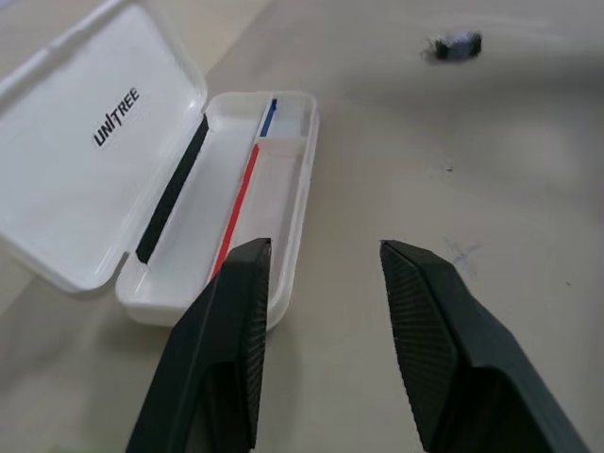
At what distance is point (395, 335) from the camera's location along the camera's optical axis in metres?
0.092

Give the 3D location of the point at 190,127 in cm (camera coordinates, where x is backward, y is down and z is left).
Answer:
(-26.5, -7.2, 7.9)

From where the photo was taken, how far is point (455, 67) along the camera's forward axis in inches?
12.78

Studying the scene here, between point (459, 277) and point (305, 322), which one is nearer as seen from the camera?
point (459, 277)

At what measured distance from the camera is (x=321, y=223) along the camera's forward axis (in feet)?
0.720

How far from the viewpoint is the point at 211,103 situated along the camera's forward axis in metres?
0.286

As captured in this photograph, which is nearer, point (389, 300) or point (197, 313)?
point (197, 313)

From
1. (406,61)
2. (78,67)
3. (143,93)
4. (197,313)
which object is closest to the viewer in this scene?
(197,313)

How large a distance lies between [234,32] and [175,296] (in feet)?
1.063

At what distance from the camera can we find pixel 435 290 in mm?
70

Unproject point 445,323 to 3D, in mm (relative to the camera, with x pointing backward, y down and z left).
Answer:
(-65, 17, -25)

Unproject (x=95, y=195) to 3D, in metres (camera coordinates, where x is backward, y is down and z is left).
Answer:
(-0.187, -0.016, 0.104)

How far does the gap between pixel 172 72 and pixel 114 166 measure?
3.74 inches

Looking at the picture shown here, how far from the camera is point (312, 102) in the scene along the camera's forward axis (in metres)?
0.281

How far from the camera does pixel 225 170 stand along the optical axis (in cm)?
25.0

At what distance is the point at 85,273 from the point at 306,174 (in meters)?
0.134

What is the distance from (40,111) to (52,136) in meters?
0.011

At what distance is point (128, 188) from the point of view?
0.684ft

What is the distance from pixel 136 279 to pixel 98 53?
12.6 centimetres

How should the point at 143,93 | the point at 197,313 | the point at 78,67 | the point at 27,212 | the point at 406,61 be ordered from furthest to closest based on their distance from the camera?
1. the point at 406,61
2. the point at 143,93
3. the point at 78,67
4. the point at 27,212
5. the point at 197,313

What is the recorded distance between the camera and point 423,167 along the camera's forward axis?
24.6 centimetres

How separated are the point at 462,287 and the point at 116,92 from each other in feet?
0.704

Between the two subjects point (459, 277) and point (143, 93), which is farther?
point (143, 93)
